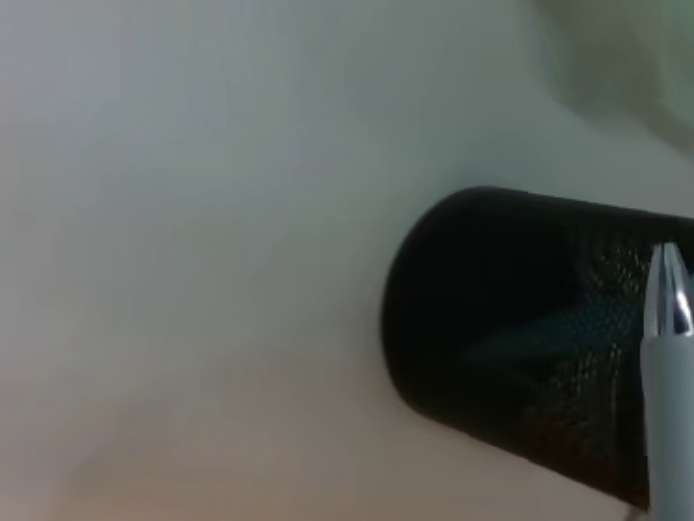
(1) Distance from the point at x=218, y=484 to the point at x=69, y=86 (inches)? Tell me briefly.
Solution: roughly 4.7 in
(2) How distant is the point at x=490, y=240 from the point at x=108, y=190 (inches)? Tell me briefly.
Solution: roughly 4.3 in
(3) Checking: how far is the point at x=218, y=484 from my camera right now (inches)? Tell me briefly.
Solution: Around 12.8 in.
(4) How far does the camera sit from the point at x=108, y=190 (inches)? Answer in a sentence.
Solution: That's 11.4 in.
(5) From where the camera is, is the point at x=490, y=240 the more distant one compared to the point at x=69, y=86?
Solution: Yes.
(6) What's the range from the camera to the point at x=86, y=480 (inches)? Tell me briefly.
Solution: 11.9 in from the camera.
(7) dist the point at x=255, y=443 to the point at x=93, y=404 (inches)? Tell me briefly.
Solution: 2.1 in
